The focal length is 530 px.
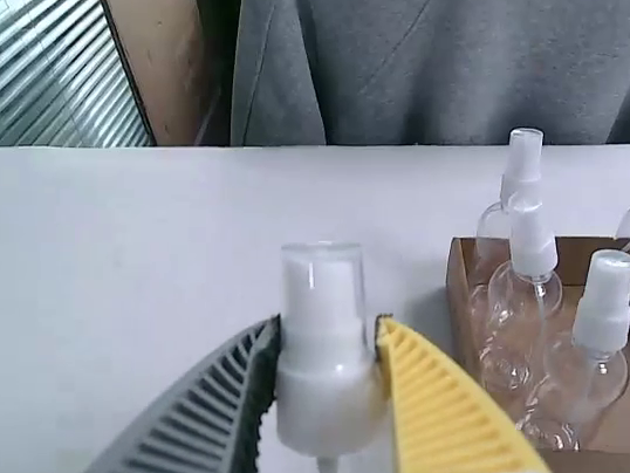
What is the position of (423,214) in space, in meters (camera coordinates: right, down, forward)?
(0.094, -0.019, 0.455)

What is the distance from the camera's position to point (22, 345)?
39.0 centimetres

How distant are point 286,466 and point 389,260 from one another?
0.174 meters

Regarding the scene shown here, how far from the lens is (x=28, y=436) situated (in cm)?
34.1

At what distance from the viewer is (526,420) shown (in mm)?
303

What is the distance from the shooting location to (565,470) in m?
0.278

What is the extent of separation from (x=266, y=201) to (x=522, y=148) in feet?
0.828

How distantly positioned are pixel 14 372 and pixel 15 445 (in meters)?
0.056

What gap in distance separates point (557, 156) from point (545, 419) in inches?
11.63

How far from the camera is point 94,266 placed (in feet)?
1.451

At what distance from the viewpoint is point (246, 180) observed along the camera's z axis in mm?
507

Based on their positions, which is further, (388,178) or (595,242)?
(388,178)

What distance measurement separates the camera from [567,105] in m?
0.526

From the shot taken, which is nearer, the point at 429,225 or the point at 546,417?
the point at 546,417

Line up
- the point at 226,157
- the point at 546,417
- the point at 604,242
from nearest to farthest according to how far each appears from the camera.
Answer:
the point at 546,417 < the point at 604,242 < the point at 226,157

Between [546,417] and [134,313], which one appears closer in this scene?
[546,417]

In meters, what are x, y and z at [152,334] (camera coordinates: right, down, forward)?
(-0.117, 0.070, 0.390)

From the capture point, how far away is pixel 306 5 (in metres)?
0.512

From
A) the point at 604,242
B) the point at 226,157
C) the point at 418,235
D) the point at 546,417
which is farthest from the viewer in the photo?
the point at 226,157

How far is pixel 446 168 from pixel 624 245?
0.615 feet

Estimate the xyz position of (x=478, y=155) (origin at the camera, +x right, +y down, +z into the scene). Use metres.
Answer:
(0.160, -0.080, 0.511)

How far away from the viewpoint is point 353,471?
309 millimetres

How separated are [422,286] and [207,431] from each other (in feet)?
1.069
